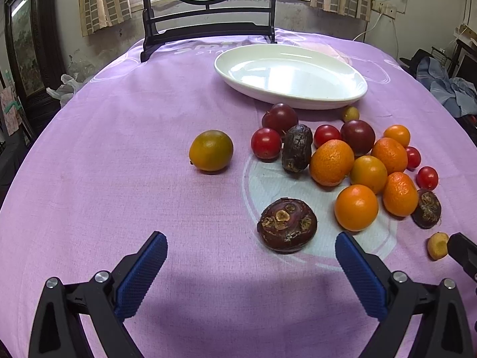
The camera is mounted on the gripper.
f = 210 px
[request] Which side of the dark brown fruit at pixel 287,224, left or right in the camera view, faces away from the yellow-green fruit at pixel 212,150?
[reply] right
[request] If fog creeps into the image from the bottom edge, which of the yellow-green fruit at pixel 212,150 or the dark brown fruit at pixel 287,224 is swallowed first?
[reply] the dark brown fruit
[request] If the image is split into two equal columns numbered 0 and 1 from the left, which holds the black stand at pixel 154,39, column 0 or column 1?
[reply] column 0
